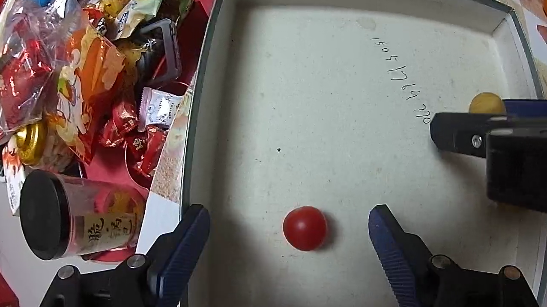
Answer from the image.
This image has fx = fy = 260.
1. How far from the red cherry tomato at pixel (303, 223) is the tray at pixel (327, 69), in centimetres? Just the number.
8.9
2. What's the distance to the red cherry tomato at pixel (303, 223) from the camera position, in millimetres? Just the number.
115
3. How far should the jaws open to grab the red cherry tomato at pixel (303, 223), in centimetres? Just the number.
2.1
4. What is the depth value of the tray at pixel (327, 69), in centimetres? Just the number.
15.2
